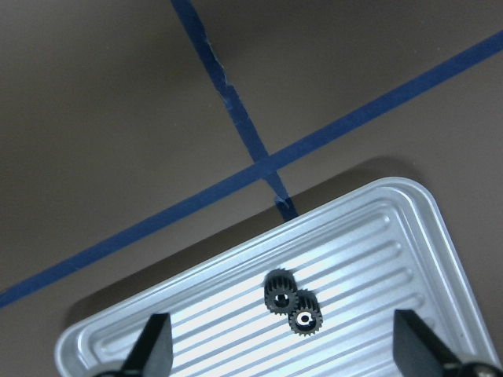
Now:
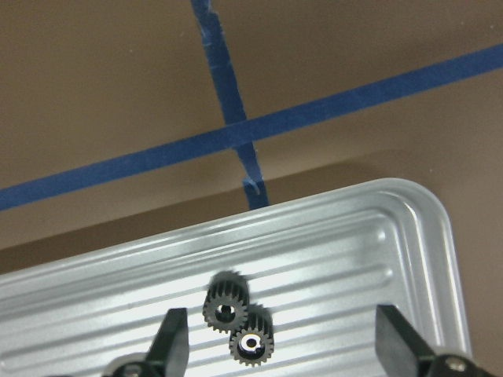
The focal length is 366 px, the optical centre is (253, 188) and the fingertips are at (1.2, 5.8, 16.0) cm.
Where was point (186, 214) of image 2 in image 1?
[238, 233]
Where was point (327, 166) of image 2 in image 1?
[335, 177]
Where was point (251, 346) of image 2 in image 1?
[305, 321]
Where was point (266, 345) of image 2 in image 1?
[317, 318]
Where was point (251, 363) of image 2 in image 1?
[307, 333]
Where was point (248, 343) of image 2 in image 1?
[303, 319]
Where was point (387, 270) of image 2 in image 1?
[397, 244]
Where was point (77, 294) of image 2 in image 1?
[168, 308]
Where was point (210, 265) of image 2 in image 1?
[262, 267]
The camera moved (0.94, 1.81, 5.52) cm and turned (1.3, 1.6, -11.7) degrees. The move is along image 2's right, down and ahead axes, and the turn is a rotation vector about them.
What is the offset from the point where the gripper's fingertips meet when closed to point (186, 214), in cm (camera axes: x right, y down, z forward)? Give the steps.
In image 1: (238, 233)
Lens distortion: small
With the camera's turn undone = (238, 233) rotated by (-1.3, -1.6, 11.7) degrees = (218, 236)
Shift in x = 218 - 186 = 32 px
Pixels from centre = 218 - 253 = -35 px
Depth = (focal length * move right - pixels from centre * move ahead) / shift = (366 * 0.94 - (-35) * 5.52) / 32 = (344.04 - (-193.2)) / 32 = 537.24 / 32 = 16.8 cm
Right of the camera = (x - centre x) * depth / focal length = (186 - 253) * 16.8 / 366 = -3.1 cm
Down from the camera = (y - centre y) * depth / focal length = (214 - 188) * 16.8 / 366 = 1.2 cm
From the fingertips = (right, down, depth) - fingertips = (-3.1, 1.2, 16.8) - (1.2, 5.8, 16.0) = (-4.3, -4.6, 0.8) cm
Between the fingers? no
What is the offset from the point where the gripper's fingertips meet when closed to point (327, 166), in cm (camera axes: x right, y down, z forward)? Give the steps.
In image 1: (335, 177)
Lens distortion: small
With the camera's turn undone = (335, 177) rotated by (-1.3, -1.6, 11.7) degrees = (324, 201)
Shift in y = 201 - 166 = 35 px
Pixels from centre = 201 - 188 = 13 px
Depth = (focal length * move down - pixels from centre * move ahead) / shift = (366 * 1.81 - 13 * 5.52) / 35 = (662.46 - 71.76) / 35 = 590.7 / 35 = 16.9 cm
Right of the camera = (x - centre x) * depth / focal length = (327 - 253) * 16.9 / 366 = 3.4 cm
Down from the camera = (y - centre y) * depth / focal length = (166 - 188) * 16.9 / 366 = -1.0 cm
From the fingertips = (right, down, depth) - fingertips = (3.4, -1.0, 16.9) - (1.2, 5.8, 16.0) = (2.2, -6.8, 0.9) cm
Between the fingers? no
